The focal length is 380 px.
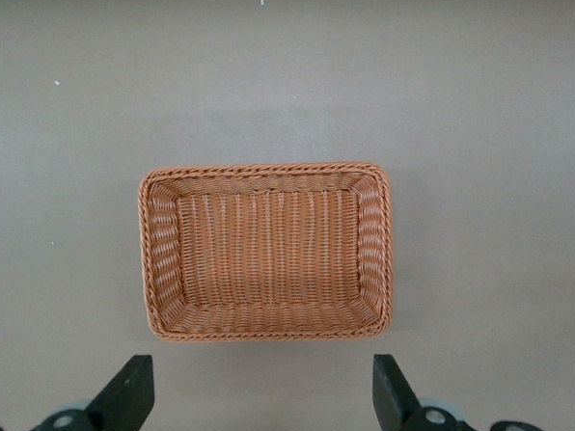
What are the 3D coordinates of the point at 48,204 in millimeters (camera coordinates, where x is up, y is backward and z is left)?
(16, -570, 367)

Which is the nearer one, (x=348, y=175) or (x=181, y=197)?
(x=348, y=175)

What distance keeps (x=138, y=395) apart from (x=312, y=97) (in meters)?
0.492

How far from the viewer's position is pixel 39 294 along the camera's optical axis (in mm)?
580

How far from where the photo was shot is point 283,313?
555 mm

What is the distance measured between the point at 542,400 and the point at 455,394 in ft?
0.448

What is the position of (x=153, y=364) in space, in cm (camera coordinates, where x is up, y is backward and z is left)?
(-23.7, -58.5, 21.1)

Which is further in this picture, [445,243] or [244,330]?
[445,243]

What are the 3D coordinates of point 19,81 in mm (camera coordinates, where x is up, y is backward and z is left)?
(201, -558, 401)

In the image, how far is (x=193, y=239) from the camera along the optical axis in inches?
22.36

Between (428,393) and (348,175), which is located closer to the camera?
(348,175)

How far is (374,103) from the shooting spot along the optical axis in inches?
21.78

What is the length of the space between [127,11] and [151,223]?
31.6 cm

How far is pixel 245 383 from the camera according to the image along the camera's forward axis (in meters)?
0.584

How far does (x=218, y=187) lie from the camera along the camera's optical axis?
21.26 inches

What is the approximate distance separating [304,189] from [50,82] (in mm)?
412

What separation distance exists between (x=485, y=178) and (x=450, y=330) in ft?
0.781

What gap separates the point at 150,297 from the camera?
0.517m

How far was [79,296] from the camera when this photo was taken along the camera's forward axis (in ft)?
1.900

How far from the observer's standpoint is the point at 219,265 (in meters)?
0.570

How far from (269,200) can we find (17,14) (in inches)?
18.07
